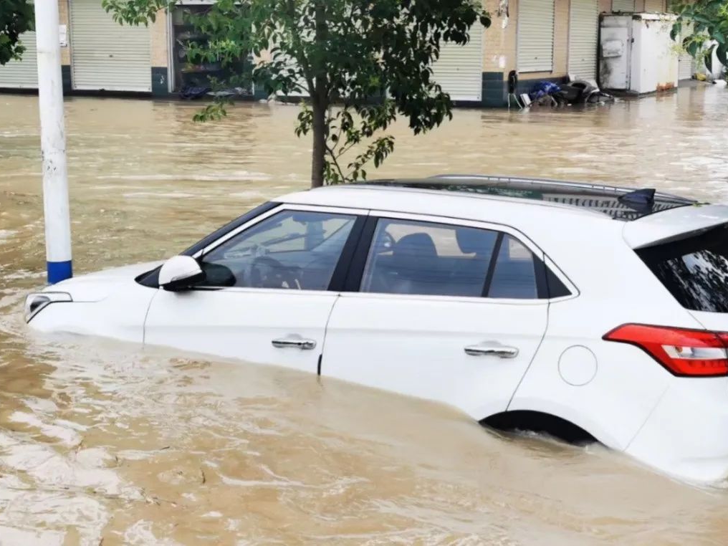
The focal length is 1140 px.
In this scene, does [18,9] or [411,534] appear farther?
[18,9]

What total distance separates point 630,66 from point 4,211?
1278 inches

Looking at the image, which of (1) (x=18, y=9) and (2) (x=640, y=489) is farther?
(1) (x=18, y=9)

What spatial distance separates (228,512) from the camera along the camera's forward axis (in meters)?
4.89

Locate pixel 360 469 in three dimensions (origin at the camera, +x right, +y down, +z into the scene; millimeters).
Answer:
(-15, 917, 5332)

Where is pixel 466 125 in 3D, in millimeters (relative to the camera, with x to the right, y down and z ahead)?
(2666, -3863, 29845)

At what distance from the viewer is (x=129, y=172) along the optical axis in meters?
19.0

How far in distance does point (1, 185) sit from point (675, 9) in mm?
12162

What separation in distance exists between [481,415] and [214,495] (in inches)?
48.5

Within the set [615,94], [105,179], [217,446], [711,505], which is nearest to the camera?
[711,505]

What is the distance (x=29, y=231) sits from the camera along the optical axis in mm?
13194

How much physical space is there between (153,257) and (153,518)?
7.08 m

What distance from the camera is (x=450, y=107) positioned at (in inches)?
396

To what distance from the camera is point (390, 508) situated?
4.92 m

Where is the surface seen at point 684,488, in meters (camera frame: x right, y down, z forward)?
(1.28, 0.86, 4.57)

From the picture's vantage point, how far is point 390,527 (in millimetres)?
4738

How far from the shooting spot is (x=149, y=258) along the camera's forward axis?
459 inches

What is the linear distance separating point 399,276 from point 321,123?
4.50 m

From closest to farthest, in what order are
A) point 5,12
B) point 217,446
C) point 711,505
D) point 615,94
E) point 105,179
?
point 711,505 < point 217,446 < point 5,12 < point 105,179 < point 615,94

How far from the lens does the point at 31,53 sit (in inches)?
1757

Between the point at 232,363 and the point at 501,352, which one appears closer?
the point at 501,352

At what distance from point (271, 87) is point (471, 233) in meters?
4.07

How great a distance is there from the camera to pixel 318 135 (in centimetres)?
974
